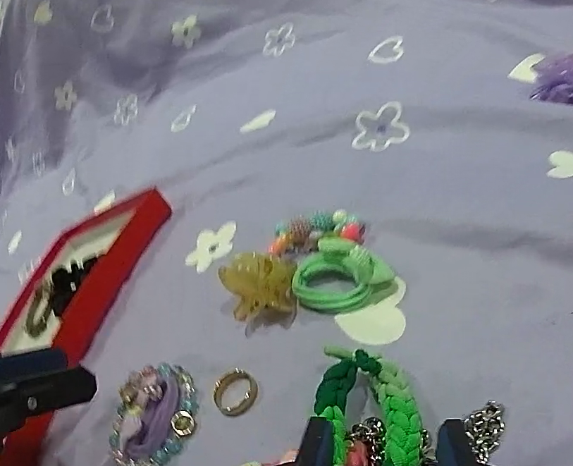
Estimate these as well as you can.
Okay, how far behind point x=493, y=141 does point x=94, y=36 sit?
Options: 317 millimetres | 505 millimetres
317 millimetres
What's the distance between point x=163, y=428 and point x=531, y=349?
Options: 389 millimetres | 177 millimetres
177 millimetres
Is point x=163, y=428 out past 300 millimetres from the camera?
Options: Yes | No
No
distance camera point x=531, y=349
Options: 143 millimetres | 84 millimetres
143 millimetres
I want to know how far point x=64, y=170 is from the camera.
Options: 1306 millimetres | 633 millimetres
633 millimetres
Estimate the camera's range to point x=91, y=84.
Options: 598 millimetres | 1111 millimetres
598 millimetres
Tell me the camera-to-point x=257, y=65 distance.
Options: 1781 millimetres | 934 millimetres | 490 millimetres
490 millimetres
